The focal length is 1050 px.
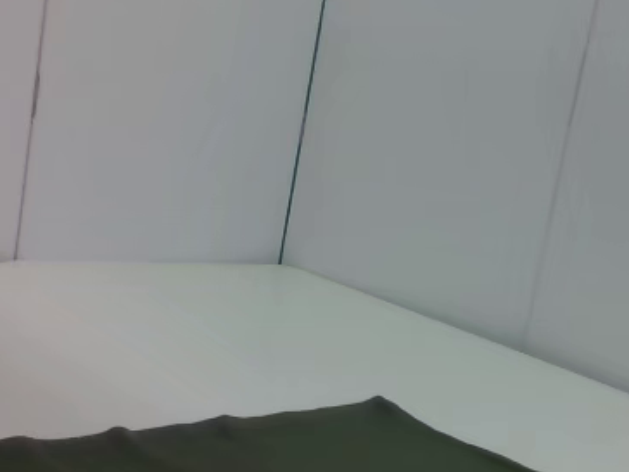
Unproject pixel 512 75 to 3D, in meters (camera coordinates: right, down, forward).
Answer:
(0.214, -0.174, 1.142)

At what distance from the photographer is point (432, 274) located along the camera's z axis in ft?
4.001

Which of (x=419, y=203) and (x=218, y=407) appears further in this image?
(x=419, y=203)

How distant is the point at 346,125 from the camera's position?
1.305m

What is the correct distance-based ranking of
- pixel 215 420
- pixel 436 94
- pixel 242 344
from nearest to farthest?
pixel 215 420, pixel 242 344, pixel 436 94

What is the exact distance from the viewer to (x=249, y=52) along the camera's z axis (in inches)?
49.33

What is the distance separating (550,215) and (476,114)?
14.8 centimetres

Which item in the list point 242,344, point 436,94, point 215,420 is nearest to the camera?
point 215,420

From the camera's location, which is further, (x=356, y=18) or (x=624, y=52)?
(x=356, y=18)

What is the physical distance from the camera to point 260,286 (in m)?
1.216

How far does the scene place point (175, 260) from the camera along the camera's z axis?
1250 mm

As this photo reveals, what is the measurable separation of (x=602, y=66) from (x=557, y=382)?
32.4 cm

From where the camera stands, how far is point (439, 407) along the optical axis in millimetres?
866

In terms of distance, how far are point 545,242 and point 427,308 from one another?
177 mm

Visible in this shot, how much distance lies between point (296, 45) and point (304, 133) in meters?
0.112

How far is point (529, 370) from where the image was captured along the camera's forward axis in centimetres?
104.9

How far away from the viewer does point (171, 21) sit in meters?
1.165

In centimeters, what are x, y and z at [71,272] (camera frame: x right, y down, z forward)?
(-25.2, 3.8, 111.0)

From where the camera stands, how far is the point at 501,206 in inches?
45.34

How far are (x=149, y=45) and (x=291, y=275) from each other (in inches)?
13.08

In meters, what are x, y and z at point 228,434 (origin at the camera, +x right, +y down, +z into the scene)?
(-0.058, 0.134, 0.709)

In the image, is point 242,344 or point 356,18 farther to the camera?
point 356,18

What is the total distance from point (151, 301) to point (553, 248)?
42.2cm
